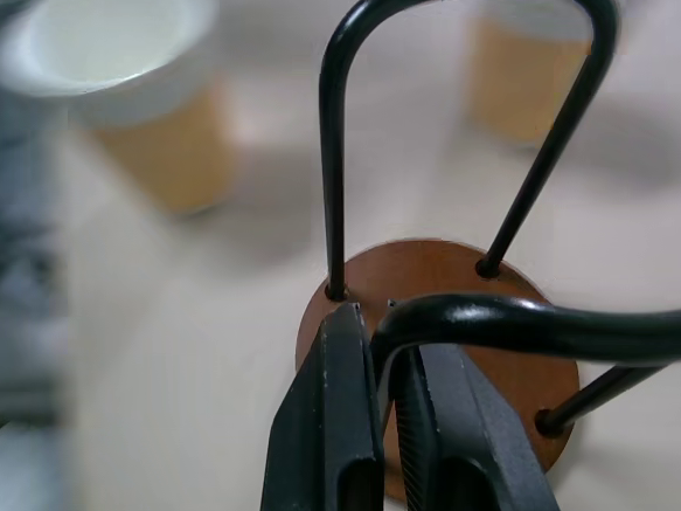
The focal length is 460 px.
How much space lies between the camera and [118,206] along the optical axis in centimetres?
23.2

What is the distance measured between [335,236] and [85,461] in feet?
0.448

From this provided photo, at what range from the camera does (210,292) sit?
20.6cm

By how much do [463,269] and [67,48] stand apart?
0.603 feet

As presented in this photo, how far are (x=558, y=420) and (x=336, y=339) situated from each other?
10.2cm

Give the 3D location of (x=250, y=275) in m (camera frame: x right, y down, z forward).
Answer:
(-0.041, 0.009, 0.209)

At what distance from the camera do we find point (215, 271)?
0.211 meters

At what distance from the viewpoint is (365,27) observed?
8.1 cm

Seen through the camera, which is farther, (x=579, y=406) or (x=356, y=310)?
(x=579, y=406)

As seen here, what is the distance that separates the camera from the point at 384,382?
0.079 meters

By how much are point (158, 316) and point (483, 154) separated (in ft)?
0.585

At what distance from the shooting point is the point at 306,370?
0.076m

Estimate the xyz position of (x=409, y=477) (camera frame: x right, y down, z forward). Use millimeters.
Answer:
(11, 35, 72)

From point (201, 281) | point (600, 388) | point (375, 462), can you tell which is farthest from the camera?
point (201, 281)

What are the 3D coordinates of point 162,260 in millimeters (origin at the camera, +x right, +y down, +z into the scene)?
(-85, 2, 216)

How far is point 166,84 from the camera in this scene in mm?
166

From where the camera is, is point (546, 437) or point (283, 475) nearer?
point (283, 475)

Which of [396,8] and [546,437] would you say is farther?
[546,437]

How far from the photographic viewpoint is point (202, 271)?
21.2 centimetres

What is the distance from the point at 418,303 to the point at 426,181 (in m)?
0.173

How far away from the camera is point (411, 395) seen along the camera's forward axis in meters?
0.071

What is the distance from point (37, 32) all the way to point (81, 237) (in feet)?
0.304

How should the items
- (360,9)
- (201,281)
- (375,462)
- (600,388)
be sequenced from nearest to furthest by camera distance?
(375,462) < (360,9) < (600,388) < (201,281)
